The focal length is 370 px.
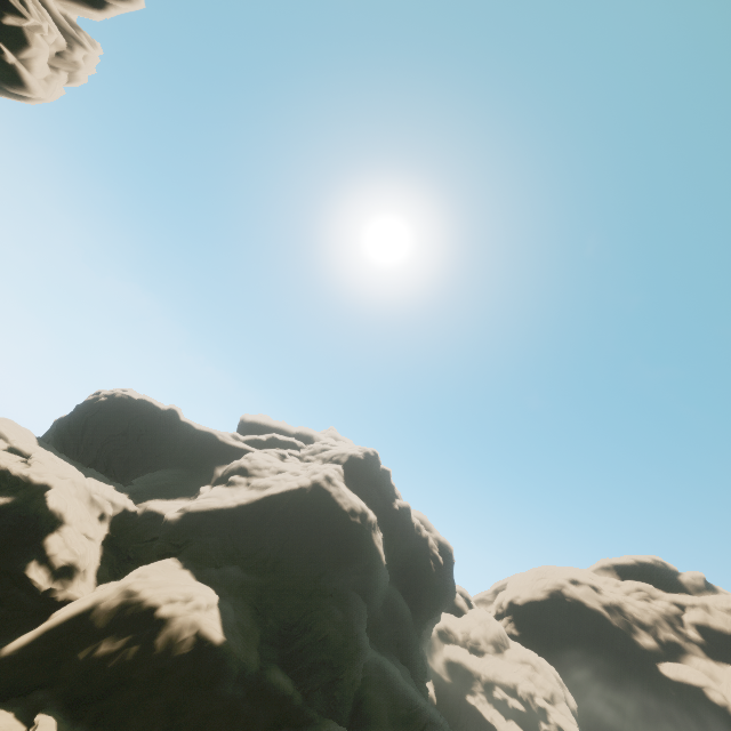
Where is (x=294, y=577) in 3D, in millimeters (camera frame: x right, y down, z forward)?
(-7367, 21865, 37719)

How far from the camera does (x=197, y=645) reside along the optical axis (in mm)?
24703

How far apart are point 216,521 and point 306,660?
14.9 meters

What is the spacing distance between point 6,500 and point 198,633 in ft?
54.3

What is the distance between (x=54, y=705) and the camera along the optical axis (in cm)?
2023

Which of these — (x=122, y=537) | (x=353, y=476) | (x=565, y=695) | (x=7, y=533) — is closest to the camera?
(x=7, y=533)

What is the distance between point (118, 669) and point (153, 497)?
64.7 ft

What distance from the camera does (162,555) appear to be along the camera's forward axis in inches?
1275

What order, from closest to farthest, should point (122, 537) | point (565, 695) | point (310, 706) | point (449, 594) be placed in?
point (310, 706) < point (122, 537) < point (449, 594) < point (565, 695)

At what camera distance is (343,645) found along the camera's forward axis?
1352 inches

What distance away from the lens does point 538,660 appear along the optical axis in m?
73.6

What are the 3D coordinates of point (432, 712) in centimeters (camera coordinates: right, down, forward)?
(716, 3717, 3919)

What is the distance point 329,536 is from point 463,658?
2277 inches

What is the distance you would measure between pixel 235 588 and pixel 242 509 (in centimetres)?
777

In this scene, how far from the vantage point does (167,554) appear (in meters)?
32.7

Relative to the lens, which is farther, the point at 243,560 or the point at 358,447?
the point at 358,447

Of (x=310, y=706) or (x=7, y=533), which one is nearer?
(x=7, y=533)

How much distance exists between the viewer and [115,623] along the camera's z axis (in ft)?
78.7

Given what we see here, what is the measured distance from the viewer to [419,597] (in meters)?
54.4

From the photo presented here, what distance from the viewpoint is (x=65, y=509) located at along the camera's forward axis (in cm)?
2680

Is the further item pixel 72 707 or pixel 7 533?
pixel 7 533

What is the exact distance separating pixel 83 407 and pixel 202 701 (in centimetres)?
4417

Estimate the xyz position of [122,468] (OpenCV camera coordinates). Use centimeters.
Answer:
(-3231, 1376, 4866)
